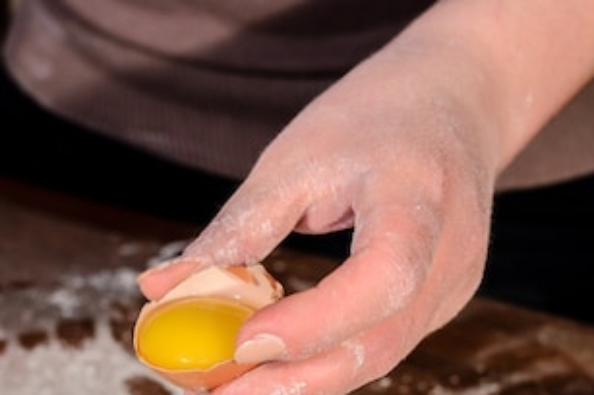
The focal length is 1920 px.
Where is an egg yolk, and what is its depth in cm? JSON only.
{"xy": [192, 334], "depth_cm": 59.1}
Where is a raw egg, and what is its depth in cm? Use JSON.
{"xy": [202, 324], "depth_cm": 59.0}
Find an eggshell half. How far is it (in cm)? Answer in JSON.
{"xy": [211, 287], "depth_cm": 59.7}
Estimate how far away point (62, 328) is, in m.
0.77
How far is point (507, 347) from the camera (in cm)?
76.2
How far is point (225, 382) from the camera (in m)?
0.60
